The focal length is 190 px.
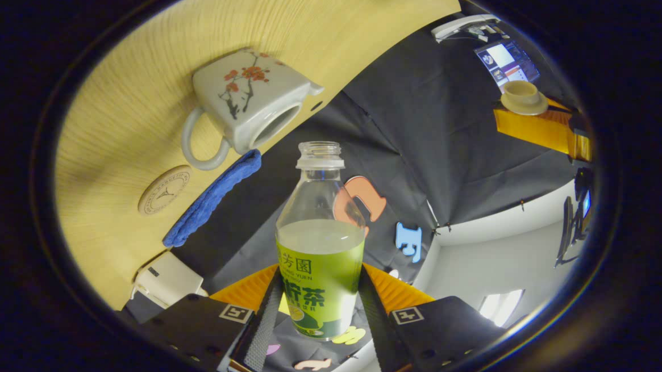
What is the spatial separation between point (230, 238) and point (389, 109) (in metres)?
0.929

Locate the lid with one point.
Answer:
[523,96]

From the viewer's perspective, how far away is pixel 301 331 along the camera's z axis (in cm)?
10.9

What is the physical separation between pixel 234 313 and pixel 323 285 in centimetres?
5.7

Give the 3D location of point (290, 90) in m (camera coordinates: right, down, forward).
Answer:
(-0.021, -0.061, 0.090)

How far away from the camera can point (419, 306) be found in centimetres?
6.6

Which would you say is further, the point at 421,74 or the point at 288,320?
the point at 421,74

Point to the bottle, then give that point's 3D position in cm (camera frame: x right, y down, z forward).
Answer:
(321,244), at (-0.5, 3.6, 9.9)

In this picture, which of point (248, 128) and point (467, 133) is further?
point (467, 133)

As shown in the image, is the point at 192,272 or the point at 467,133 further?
the point at 467,133

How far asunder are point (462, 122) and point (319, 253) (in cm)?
123.2

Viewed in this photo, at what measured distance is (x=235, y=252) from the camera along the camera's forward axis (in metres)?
0.559

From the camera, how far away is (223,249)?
54.2cm

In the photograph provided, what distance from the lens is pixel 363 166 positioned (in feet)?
2.545

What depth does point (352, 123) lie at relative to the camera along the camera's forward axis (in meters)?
0.762

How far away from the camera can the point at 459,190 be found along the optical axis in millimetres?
941

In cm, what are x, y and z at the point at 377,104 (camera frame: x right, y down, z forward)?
(22.4, -44.6, 80.4)

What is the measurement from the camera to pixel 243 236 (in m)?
0.595

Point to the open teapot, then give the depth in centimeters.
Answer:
[245,111], 8.2 centimeters

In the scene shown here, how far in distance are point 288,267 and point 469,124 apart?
130.1 centimetres
